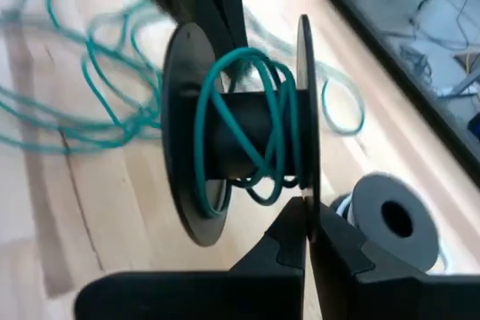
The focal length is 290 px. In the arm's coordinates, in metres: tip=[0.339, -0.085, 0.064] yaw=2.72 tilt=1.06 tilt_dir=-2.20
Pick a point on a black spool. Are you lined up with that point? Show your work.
Black spool: at (224, 147)
Spot straight below the gripper: (254, 268)
Error right in the image ~ -0.036 m
Error up in the image ~ 0.008 m
Image right, in the arm's axes = (cos(yaw), sin(yaw)) = (cos(2.72), sin(2.72)) = (-0.912, 0.409)
Image up, in the arm's axes = (-sin(yaw), cos(yaw)) = (-0.409, -0.912)
Move = error right * image right + error up * image up = -0.036 * (-0.912, 0.409) + 0.008 * (-0.409, -0.912) = (0.030, -0.022) m
Target = tip + move = (0.339, -0.085) + (0.030, -0.022) = (0.369, -0.107) m
Distance to move = sqrt(0.030**2 + (-0.022)**2) = 0.037 m
Lined up (within 0.02 m)? 0.037 >= 0.02, so no
